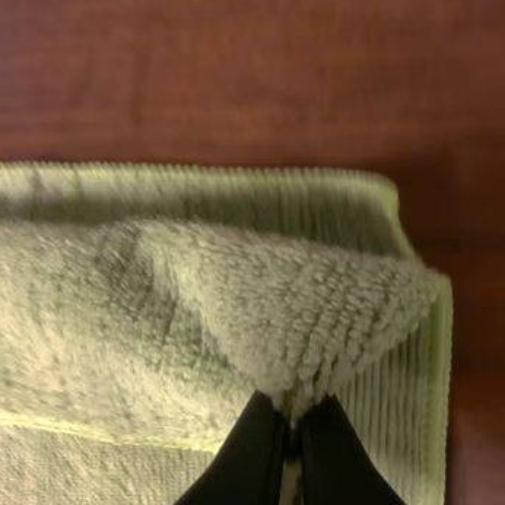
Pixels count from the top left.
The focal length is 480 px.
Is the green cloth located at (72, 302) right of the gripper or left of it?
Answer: left
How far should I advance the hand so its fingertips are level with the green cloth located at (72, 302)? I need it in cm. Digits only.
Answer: 3.8
